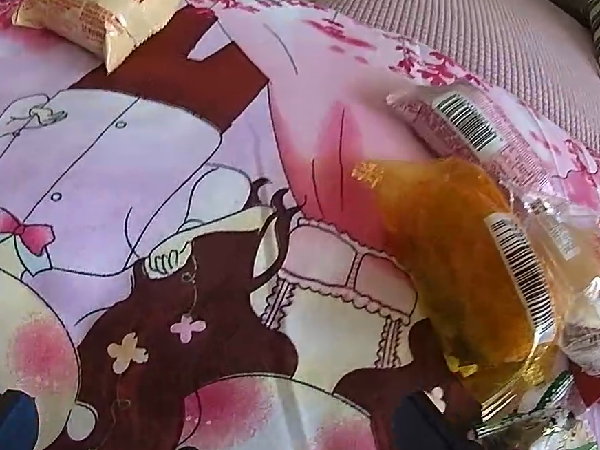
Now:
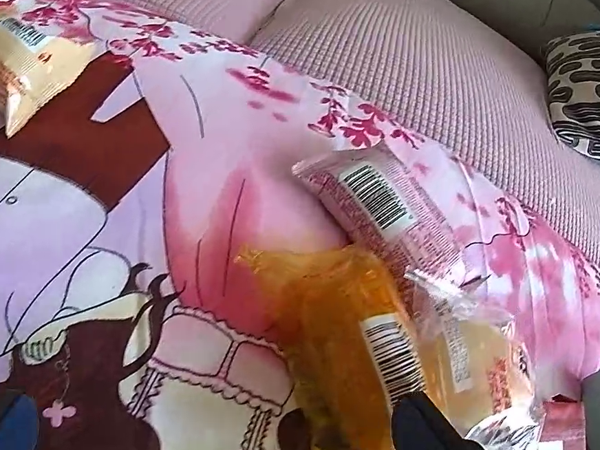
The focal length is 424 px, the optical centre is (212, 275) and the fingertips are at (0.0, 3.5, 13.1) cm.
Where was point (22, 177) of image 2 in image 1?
[128, 105]
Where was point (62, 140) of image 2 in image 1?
[163, 74]
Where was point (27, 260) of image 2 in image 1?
[144, 177]
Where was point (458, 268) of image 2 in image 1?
[548, 189]
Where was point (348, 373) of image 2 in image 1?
[472, 274]
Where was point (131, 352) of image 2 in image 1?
[260, 263]
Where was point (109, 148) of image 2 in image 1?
[211, 81]
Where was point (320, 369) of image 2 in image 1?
[442, 276]
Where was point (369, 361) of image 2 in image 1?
[496, 256]
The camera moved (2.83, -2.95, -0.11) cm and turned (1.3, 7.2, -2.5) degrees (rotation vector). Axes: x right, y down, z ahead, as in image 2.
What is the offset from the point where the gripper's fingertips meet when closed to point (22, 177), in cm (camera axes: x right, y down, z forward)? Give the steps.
In image 1: (128, 105)
Lens distortion: large, but it mostly cancels out here
With the camera's turn undone = (128, 105) rotated by (-1.3, -7.2, 2.5) degrees = (80, 106)
Shift in y = 106 − 177 = -71 px
Pixels from centre = 106 − 275 = -169 px
Depth = (focal length × move down − pixels from centre × move ahead) / shift = (424 × (-2.95) − (-169) × (-0.11)) / (-71) = (-1250.8 − 18.59) / (-71) = -1269.39 / (-71) = 17.9 cm
Right of the camera ≈ -8.8 cm
Down from the camera ≈ -4.6 cm
Offset = (right, down, depth) − fingertips = (-8.8, -4.6, 17.9) − (0.0, 3.5, 13.1) = (-8.8, -8.1, 4.8) cm
Between the fingers? no
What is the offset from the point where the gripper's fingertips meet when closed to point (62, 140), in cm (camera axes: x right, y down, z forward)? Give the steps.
In image 1: (163, 74)
Lens distortion: too large to triangulate
Depth ≈ 18.7 cm
Right of the camera ≈ -7.2 cm
Down from the camera ≈ -6.5 cm
Offset = (right, down, depth) − fingertips = (-7.2, -6.5, 18.7) − (0.0, 3.5, 13.1) = (-7.2, -10.0, 5.6) cm
Between the fingers? no
